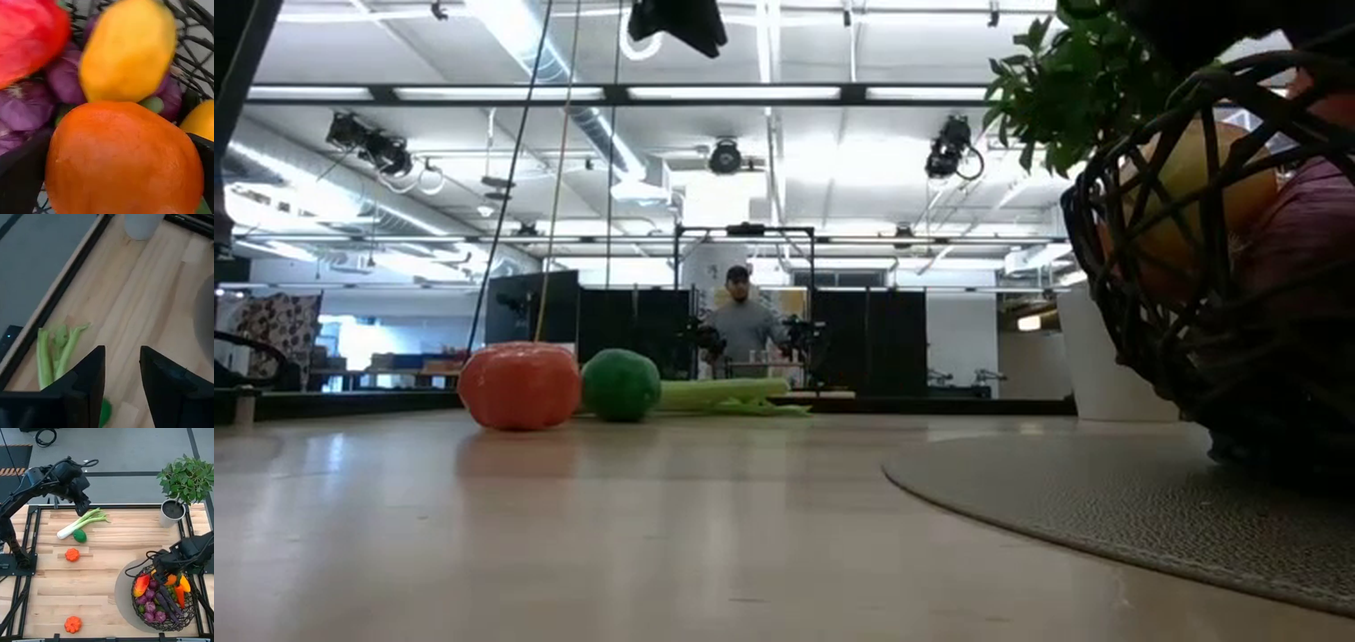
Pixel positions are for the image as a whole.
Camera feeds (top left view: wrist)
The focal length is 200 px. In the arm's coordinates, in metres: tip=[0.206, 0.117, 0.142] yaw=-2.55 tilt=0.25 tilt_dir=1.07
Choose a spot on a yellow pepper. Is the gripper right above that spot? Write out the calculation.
Yellow pepper: at (127, 47)
Spot straight below the gripper: (119, 140)
Error right in the picture ~ -0.001 m
Error up in the picture ~ 0.045 m
Picture right, in the arm's axes = (cos(yaw), sin(yaw)) = (cos(-2.55), sin(-2.55)) = (-0.830, -0.558)
Picture up, in the arm's axes = (-sin(yaw), cos(yaw)) = (0.558, -0.830)
Move = error right * picture right + error up * picture up = -0.001 * (-0.830, -0.558) + 0.045 * (0.558, -0.830) = (0.026, -0.037) m
New position = tip + move = (0.206, 0.117) + (0.026, -0.037) = (0.232, 0.080) m
Distance to move = sqrt(0.026**2 + (-0.037)**2) = 0.045 m
Lined up (within 0.02 m)? 0.045 >= 0.02, so no
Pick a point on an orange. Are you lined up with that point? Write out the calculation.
Orange: at (124, 156)
Spot straight below the gripper: (119, 140)
Error right in the picture ~ 0.005 m
Error up in the picture ~ 0.015 m (measured in the arm's xy plane; from this camera angle, the point appears below the landing spot)
Picture right, in the arm's axes = (cos(yaw), sin(yaw)) = (cos(-2.55), sin(-2.55)) = (-0.830, -0.558)
Picture up, in the arm's axes = (-sin(yaw), cos(yaw)) = (0.558, -0.830)
Move = error right * picture right + error up * picture up = 0.005 * (-0.830, -0.558) + 0.015 * (0.558, -0.830) = (0.004, -0.015) m
New position = tip + move = (0.206, 0.117) + (0.004, -0.015) = (0.210, 0.102) m
Distance to move = sqrt(0.004**2 + (-0.015)**2) = 0.016 m
Lined up (within 0.02 m)? 0.016 < 0.02, so yes
